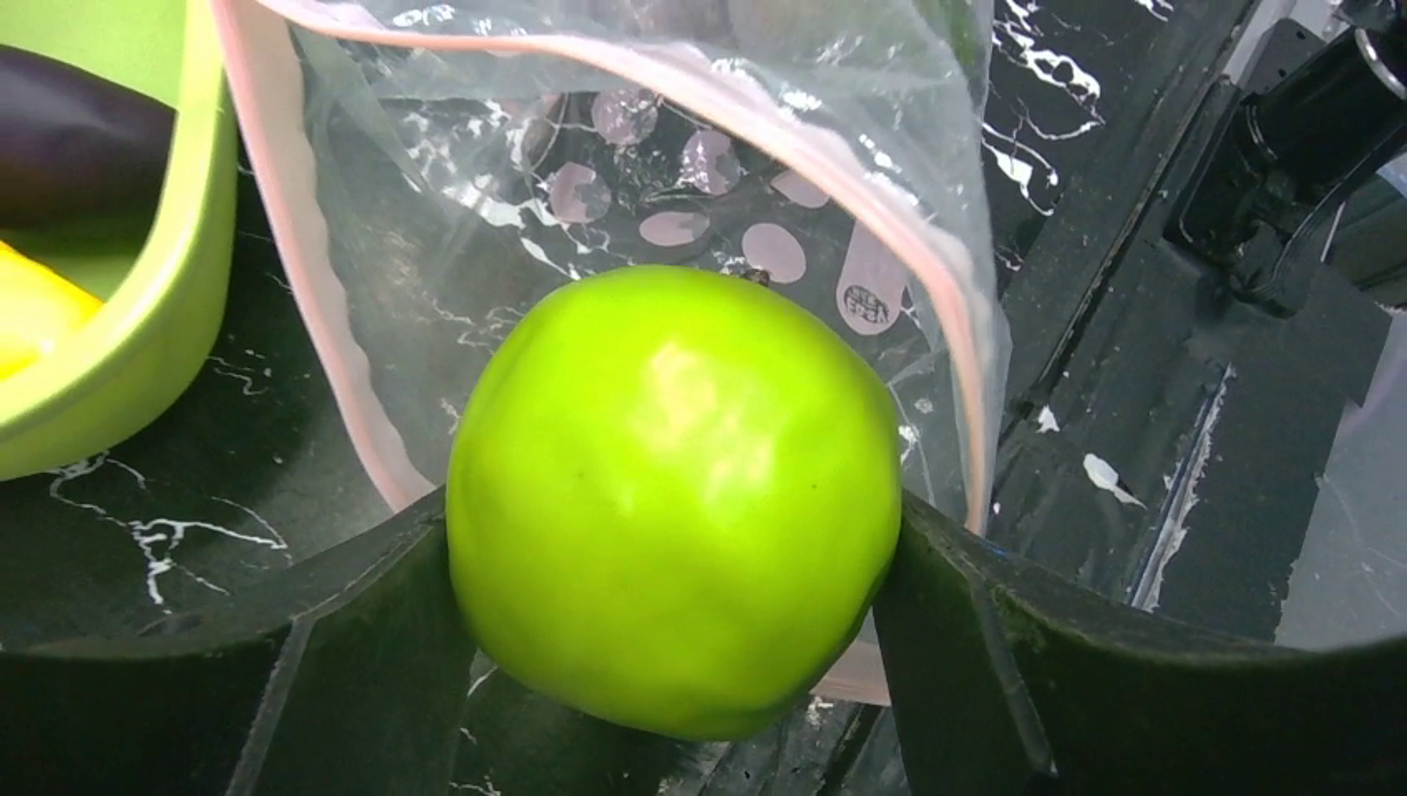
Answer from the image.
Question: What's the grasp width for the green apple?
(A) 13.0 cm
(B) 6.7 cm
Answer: (B)

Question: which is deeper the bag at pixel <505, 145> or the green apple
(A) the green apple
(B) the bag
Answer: (B)

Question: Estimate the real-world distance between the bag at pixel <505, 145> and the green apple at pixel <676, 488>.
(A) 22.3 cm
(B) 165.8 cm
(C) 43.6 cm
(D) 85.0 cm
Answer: (A)

